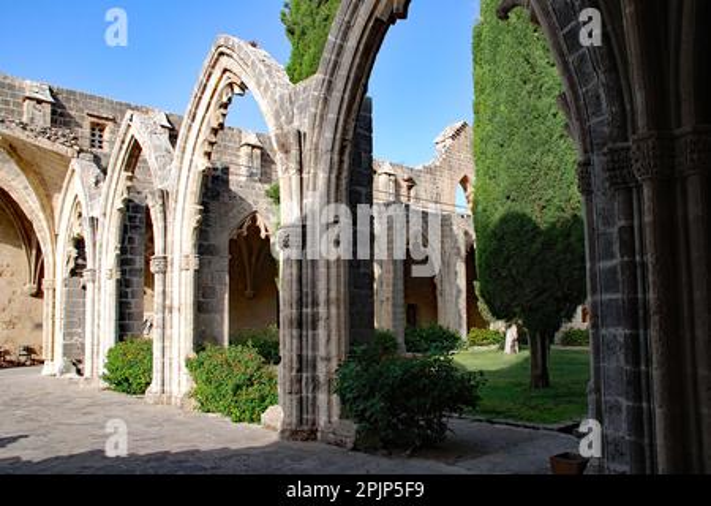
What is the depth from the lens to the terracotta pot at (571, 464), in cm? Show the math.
Edges: (549, 461), (589, 461)
Actual size across the view ≈ 29.4 cm
Apparent size = 589 − 549 = 40 px
Focal length ≈ 590 px
Distance from the camera = focal length × actual size ÷ apparent size = 590 × 29.4 ÷ 40 = 433.6 cm
